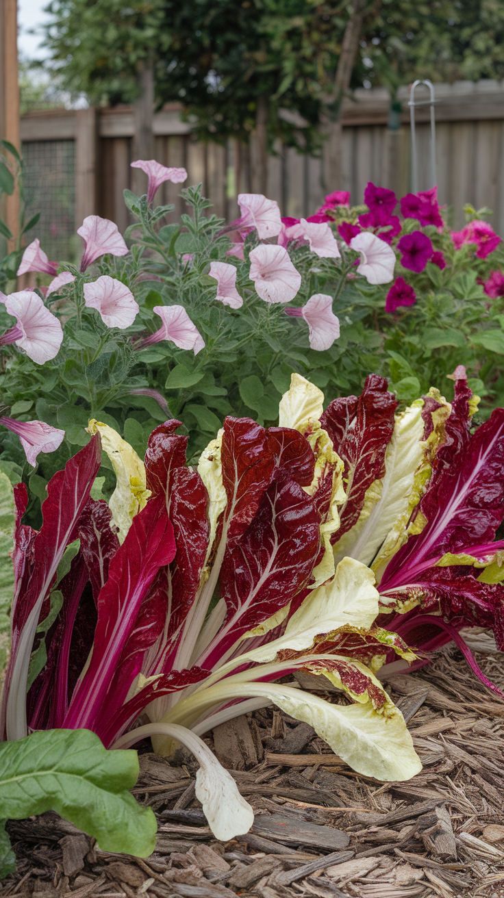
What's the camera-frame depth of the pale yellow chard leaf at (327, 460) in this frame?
994 millimetres
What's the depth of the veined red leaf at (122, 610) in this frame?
904 millimetres
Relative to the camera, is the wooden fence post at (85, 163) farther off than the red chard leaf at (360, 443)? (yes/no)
yes
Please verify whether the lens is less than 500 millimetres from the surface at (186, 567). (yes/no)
no
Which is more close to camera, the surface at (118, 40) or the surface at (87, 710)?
the surface at (87, 710)
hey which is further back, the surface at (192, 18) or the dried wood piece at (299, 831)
the surface at (192, 18)
